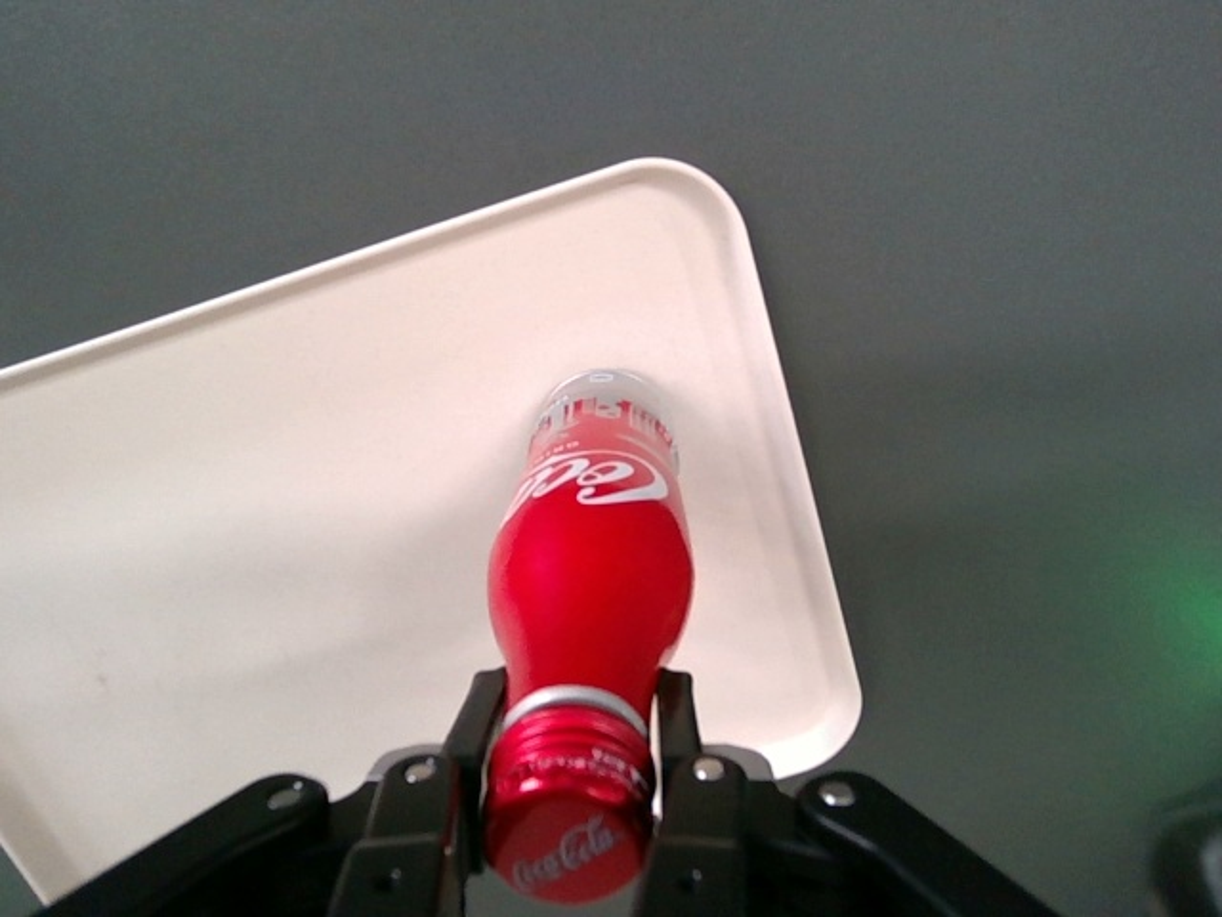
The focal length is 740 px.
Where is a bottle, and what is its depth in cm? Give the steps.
Position in the image: (589, 554)
Opposite edges: (496, 636), (679, 639)
Size in the image = √((679 - 496)² + (639 - 636)²) = 183 px
True size ≈ 3.6 cm
Depth = focal length · true size / size in the image = 740 · 3.6 / 183 = 14.6 cm
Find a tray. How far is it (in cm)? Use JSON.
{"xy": [268, 478], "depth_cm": 28.8}
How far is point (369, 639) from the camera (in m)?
0.315
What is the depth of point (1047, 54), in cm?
25.7
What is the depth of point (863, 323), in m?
0.286
